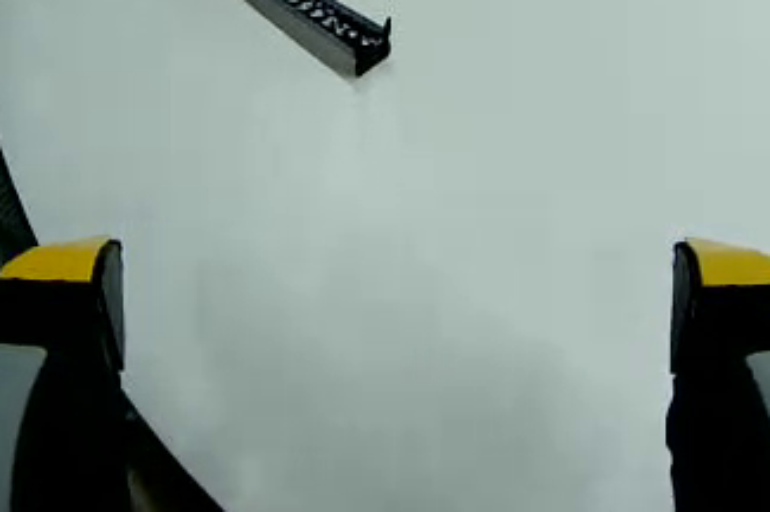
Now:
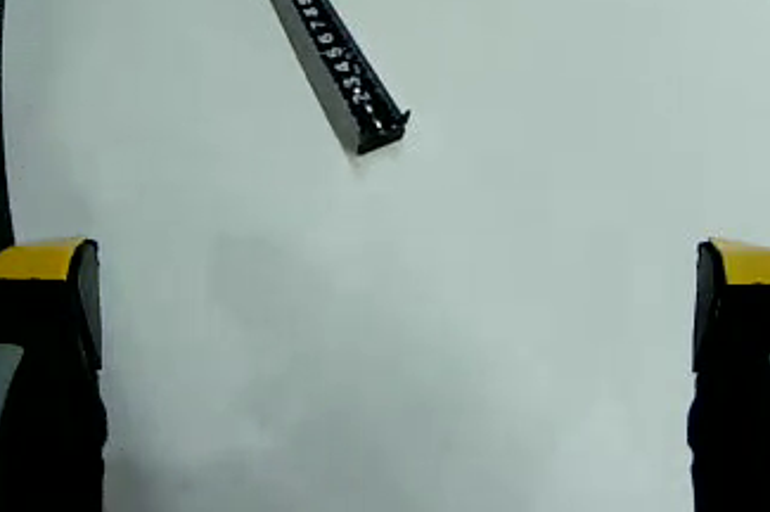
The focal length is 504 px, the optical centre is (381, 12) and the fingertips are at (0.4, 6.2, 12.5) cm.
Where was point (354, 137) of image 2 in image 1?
[348, 63]
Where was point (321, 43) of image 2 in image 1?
[291, 3]
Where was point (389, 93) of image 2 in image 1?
[366, 18]
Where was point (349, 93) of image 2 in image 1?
[331, 29]
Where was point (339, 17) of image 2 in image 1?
out of view
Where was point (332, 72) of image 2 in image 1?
[311, 19]
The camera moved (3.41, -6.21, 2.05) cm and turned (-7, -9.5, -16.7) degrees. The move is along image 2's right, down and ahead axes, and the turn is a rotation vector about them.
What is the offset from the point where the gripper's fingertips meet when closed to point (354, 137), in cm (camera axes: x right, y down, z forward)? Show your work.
In image 1: (348, 63)
Lens distortion: small
Without the rotation = (348, 63) rotated by (7, 9.5, 16.7) degrees = (426, 3)
Shift in y = 3 - 137 = -134 px
Pixels from centre = 3 - 12 = -9 px
Depth = (focal length · move down - pixels from centre · move ahead) / shift = (504 · (-6.21) - (-9) · 2.05) / (-134) = (-3129.84 - (-18.45)) / (-134) = -3111.39 / (-134) = 23.2 cm
Right of the camera ≈ -1.3 cm
Down from the camera ≈ 5.9 cm
From the fingertips = (right, down, depth) - fingertips = (-1.3, 5.9, 23.2) - (0.4, 6.2, 12.5) = (-1.7, -0.3, 10.7) cm
Between the fingers? no
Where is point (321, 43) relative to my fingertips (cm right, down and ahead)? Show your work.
In image 1: (291, 3)
Lens distortion: small
Without the rotation = (291, 3) rotated by (7, 9.5, 16.7) degrees = (389, -71)
Shift in y = -71 - 43 = -114 px
Pixels from centre = -71 - 12 = -83 px
Depth = (focal length · move down - pixels from centre · move ahead) / shift = (504 · (-6.21) - (-83) · 2.05) / (-114) = (-3129.84 - (-170.15)) / (-114) = -2959.69 / (-114) = 26.0 cm
Right of the camera = (x - centre x) · depth / focal length = (321 - 381) · 26.0 / 504 = -3.1 cm
Down from the camera = (y - centre y) · depth / focal length = (43 - 12) · 26.0 / 504 = 1.6 cm
From the fingertips = (right, down, depth) - fingertips = (-3.1, 1.6, 26.0) - (0.4, 6.2, 12.5) = (-3.5, -4.6, 13.5) cm
Between the fingers? no
